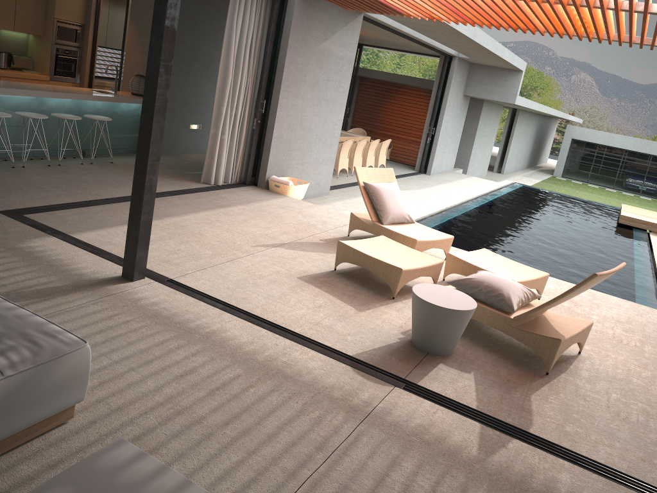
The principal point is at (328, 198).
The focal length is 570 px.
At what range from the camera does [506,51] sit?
1333cm

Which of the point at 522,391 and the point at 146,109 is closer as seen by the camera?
the point at 522,391

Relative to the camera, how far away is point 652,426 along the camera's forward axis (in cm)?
363

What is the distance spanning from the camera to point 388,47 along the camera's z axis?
16503 mm

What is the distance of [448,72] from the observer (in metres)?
15.5

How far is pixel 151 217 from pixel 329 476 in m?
2.41

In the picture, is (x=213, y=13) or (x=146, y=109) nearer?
(x=146, y=109)

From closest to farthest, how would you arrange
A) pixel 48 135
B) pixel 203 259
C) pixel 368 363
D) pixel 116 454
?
pixel 116 454 → pixel 368 363 → pixel 203 259 → pixel 48 135

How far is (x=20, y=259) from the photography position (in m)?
4.27

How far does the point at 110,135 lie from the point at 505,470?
7.53m

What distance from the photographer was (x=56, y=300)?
3731 mm

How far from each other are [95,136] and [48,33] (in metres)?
2.45

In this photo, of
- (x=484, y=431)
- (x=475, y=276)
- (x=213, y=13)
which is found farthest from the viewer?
(x=213, y=13)

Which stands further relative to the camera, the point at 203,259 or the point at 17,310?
the point at 203,259

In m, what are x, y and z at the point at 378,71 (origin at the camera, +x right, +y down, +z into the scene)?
(1.57, -3.97, 17.71)

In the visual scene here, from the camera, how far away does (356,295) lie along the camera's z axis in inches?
193

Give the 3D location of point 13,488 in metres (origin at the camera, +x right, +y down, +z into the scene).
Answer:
(-1.21, 1.11, 2.18)

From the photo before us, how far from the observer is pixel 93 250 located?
15.5 feet

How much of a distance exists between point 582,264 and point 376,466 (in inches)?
287

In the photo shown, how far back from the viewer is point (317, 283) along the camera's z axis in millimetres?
5014

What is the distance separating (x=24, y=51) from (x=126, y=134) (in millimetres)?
2659

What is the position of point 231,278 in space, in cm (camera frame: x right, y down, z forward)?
(-81, 67, 473)

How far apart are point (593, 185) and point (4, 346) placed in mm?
30687
